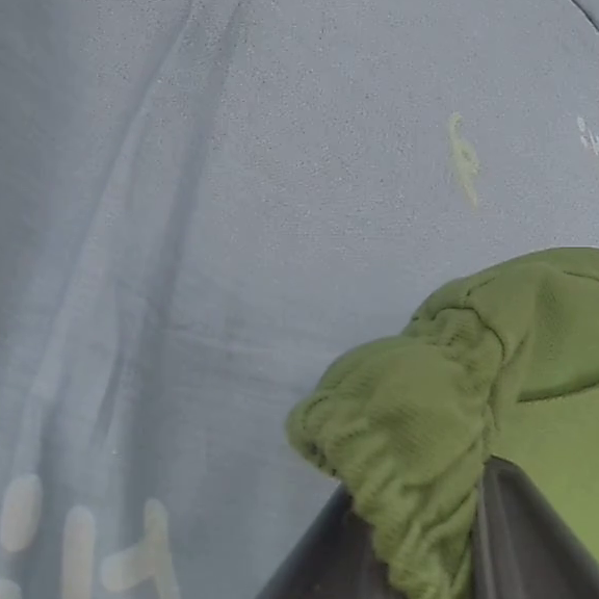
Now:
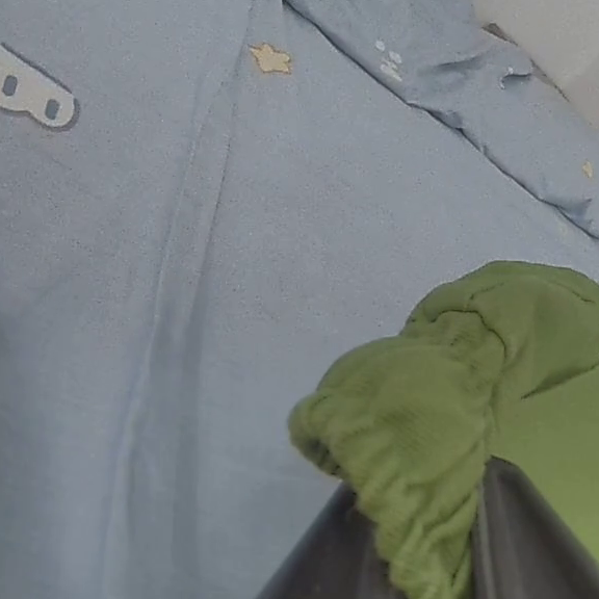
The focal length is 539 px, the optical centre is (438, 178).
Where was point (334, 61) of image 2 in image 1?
out of view
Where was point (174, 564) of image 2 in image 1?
[163, 240]
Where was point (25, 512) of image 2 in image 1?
[27, 160]
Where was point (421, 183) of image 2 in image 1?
out of view
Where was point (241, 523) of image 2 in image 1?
[239, 221]
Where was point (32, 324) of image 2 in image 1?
[69, 1]
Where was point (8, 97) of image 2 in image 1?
out of view
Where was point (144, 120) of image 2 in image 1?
out of view
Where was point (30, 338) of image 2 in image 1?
[64, 12]
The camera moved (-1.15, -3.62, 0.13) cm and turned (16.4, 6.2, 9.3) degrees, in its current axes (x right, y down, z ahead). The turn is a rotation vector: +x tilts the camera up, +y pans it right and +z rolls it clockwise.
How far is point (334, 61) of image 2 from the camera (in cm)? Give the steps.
Match in image 1: out of view, so can't triangulate
Depth ~ 44.1 cm
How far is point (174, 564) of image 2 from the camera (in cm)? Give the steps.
Match in image 1: (163, 240)
Lens distortion: too large to triangulate
Depth ~ 11.5 cm
